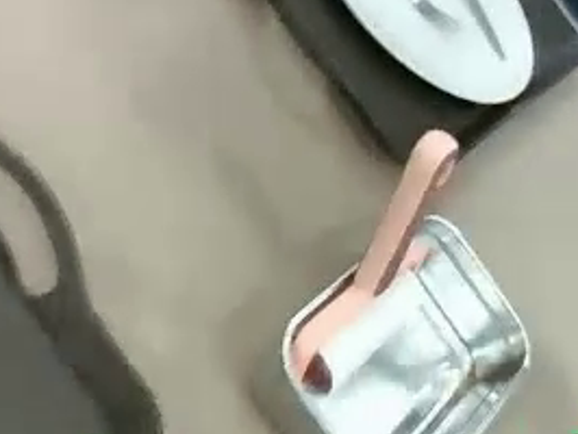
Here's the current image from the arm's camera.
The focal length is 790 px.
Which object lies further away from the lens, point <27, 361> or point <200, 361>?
point <200, 361>

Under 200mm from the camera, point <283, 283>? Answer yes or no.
No.

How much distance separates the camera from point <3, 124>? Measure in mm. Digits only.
428

